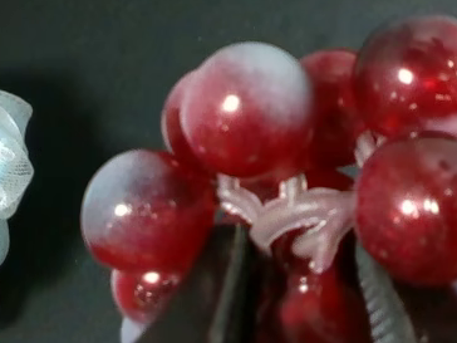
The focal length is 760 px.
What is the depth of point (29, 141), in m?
0.412
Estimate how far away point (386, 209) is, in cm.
9.1
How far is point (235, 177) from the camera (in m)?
0.108
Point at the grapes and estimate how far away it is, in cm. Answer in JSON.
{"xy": [413, 200], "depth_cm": 9.0}
